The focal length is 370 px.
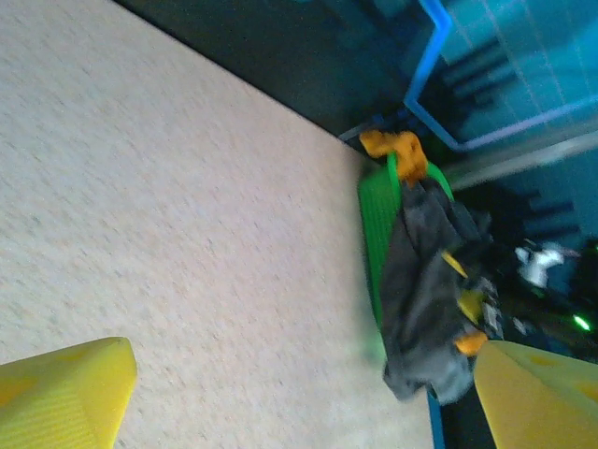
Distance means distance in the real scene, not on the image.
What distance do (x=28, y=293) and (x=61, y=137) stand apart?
14.0 centimetres

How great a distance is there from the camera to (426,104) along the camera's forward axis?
0.604 m

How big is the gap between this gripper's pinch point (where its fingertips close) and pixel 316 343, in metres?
0.434

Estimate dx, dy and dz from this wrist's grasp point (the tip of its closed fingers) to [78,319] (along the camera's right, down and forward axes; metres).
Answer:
(-0.187, 0.046, 0.209)

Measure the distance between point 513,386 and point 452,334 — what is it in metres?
0.490

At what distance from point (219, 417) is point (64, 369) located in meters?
0.348

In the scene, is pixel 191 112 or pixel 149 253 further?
pixel 191 112

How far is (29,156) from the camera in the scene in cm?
30.6

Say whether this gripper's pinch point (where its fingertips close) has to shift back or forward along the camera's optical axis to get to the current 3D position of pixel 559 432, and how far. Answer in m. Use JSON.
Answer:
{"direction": "back", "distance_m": 0.029}

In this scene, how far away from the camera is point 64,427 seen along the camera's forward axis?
68mm

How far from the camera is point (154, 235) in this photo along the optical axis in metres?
0.371

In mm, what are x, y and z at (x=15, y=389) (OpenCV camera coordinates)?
(-56, 33, 71)

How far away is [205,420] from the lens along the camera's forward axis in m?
0.361

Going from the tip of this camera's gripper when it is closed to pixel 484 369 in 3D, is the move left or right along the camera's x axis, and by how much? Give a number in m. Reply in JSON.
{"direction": "right", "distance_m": 0.045}

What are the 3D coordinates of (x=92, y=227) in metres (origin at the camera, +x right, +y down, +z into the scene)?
(-0.188, 0.003, 0.328)

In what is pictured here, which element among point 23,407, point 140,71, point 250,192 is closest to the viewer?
point 23,407

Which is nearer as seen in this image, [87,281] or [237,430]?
[87,281]

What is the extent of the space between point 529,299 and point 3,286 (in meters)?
0.534

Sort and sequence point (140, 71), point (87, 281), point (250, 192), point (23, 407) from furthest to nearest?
point (250, 192)
point (140, 71)
point (87, 281)
point (23, 407)

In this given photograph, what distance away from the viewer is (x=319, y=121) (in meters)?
0.635

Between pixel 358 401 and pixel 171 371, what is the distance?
0.311 meters

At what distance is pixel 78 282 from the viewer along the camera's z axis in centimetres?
30.9

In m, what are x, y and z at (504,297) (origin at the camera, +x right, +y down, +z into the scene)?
(0.264, 0.095, 0.464)

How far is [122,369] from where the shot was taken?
89mm

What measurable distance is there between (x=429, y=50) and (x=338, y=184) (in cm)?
25.2

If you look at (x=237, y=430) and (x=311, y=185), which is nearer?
(x=237, y=430)

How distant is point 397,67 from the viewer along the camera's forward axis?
52.6 centimetres
